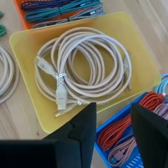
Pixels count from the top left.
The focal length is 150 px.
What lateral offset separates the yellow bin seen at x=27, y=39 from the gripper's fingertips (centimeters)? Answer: 14.9 centimeters to the left
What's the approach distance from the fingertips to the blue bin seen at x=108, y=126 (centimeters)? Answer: 14.9 centimeters
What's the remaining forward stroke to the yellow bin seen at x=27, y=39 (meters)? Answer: 0.199 meters
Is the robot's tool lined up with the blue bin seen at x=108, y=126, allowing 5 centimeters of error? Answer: No
